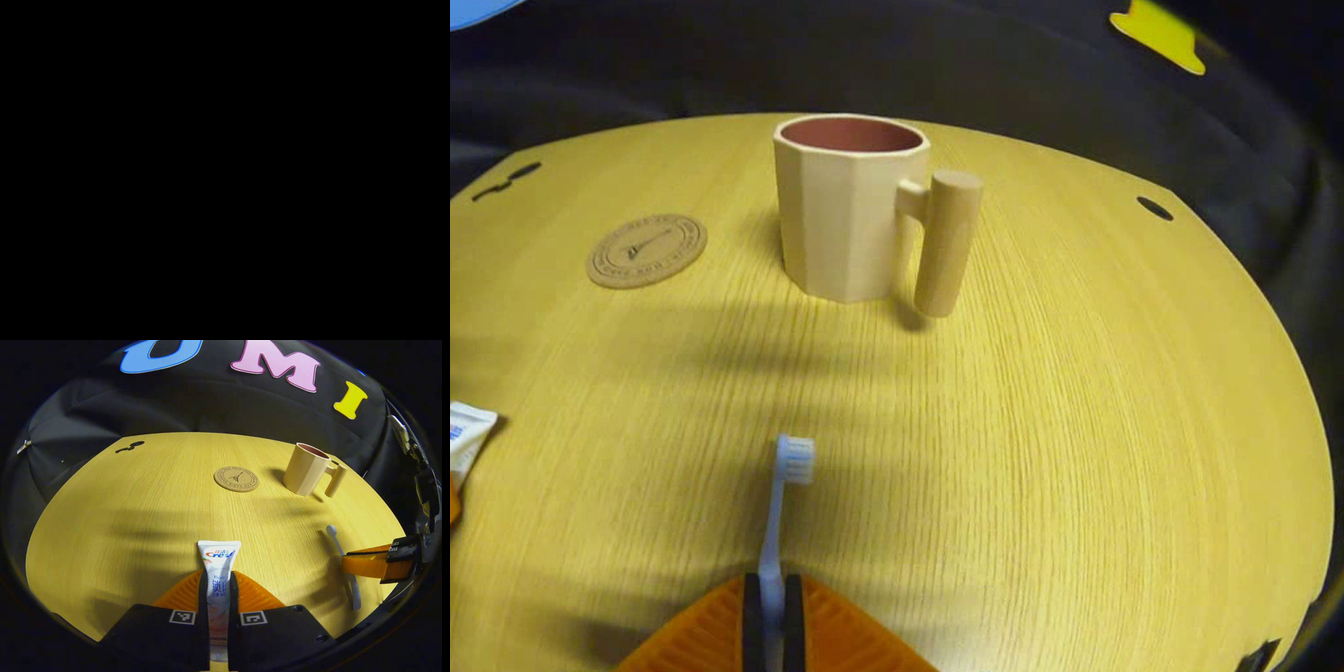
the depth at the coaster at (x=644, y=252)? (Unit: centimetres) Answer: 25.1 cm.
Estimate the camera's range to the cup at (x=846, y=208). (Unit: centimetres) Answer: 19.1 cm.
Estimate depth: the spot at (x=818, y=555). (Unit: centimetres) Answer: 13.9 cm.
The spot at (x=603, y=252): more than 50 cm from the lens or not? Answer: No.
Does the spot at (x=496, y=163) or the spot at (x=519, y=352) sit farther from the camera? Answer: The spot at (x=496, y=163).
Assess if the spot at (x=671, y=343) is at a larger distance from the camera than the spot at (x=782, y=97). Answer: No.
